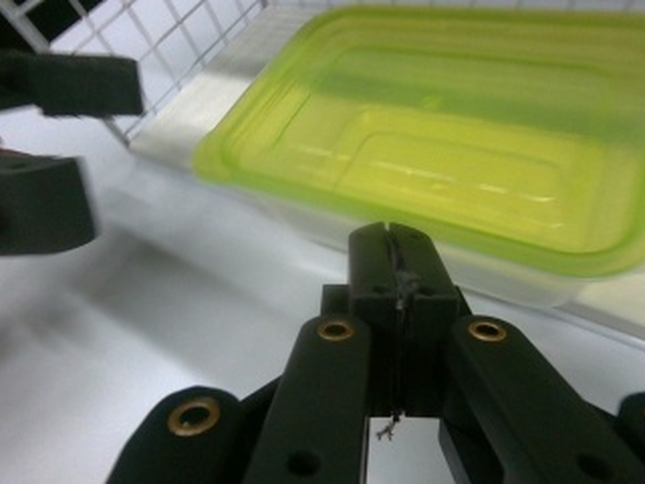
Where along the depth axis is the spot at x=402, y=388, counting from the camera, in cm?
8.0 centimeters.

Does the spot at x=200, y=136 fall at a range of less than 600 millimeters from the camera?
Yes.

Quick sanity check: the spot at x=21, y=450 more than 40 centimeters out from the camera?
No.

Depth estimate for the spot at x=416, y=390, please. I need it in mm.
80 millimeters.

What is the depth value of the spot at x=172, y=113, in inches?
11.0 inches.

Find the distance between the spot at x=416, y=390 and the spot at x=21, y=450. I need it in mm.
190 millimeters.

